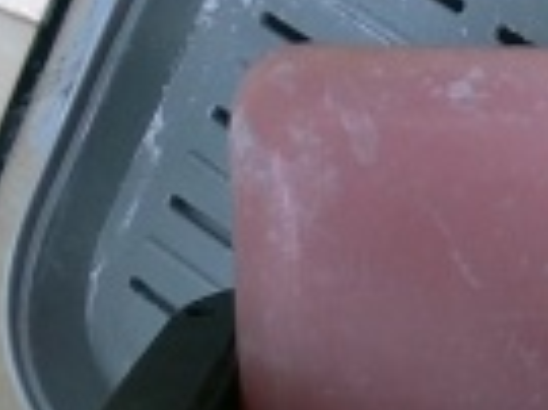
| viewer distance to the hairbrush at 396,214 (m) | not in view |
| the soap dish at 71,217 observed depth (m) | 0.149 |
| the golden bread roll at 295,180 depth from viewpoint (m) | not in the image |
